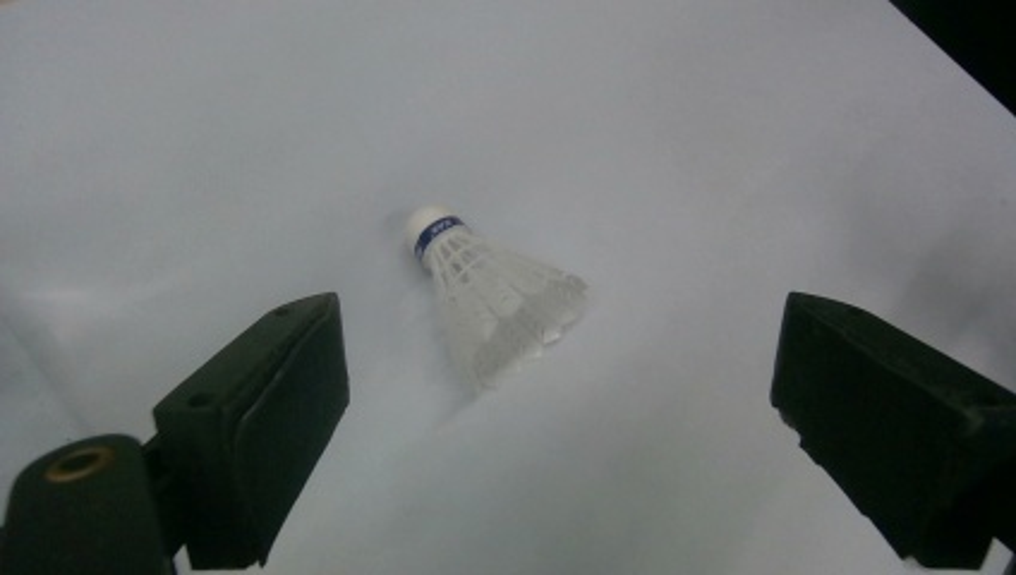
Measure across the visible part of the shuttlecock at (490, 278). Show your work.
Real size ≈ 7.6 cm
Endpoints: (446, 209), (537, 353)
Apparent size = √((537 - 446)² + (353 - 209)²) = 170 px
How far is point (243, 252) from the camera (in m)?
0.221
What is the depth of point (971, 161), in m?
0.359
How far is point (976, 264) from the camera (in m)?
0.324
